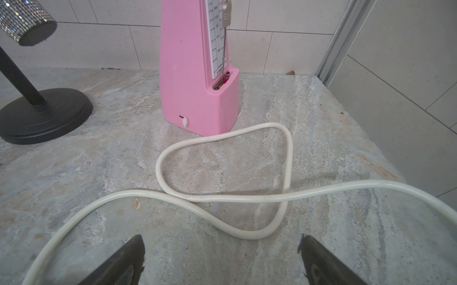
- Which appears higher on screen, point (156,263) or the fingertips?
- The fingertips.
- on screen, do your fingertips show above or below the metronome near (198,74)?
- Below.
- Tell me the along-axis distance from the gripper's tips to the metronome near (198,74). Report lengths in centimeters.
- 14.3 centimeters.
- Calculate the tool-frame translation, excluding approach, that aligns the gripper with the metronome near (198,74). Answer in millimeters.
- 29 millimeters to the left, then 79 millimeters up.
